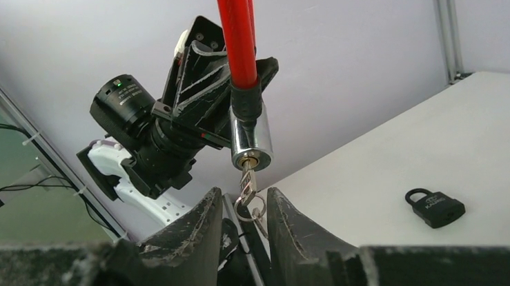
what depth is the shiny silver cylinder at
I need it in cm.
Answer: The shiny silver cylinder sits about 16.4 centimetres away.
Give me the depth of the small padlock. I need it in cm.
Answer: Its depth is about 44.7 centimetres.
